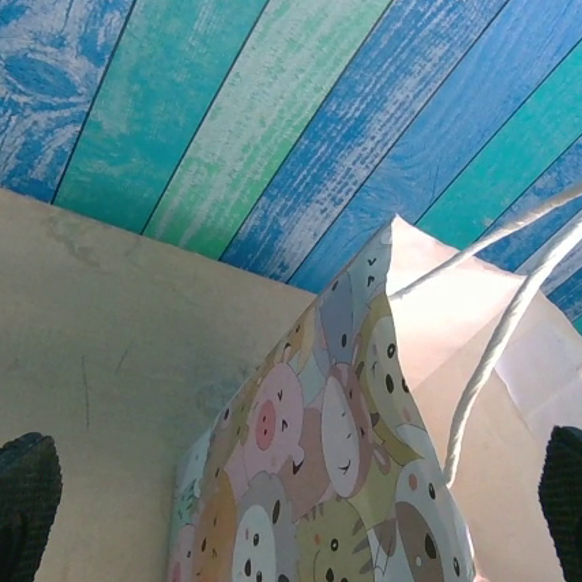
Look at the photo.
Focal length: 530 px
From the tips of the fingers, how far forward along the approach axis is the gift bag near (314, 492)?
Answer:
About 0.09 m
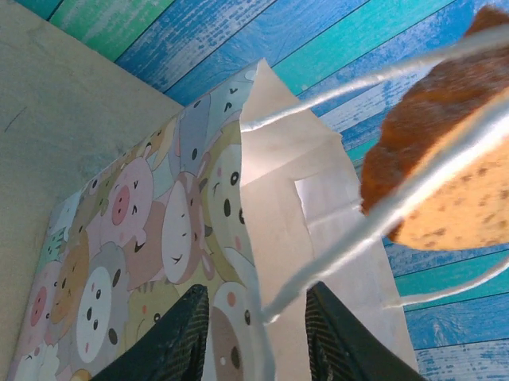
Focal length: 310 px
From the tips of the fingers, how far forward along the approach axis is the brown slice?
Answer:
About 0.04 m
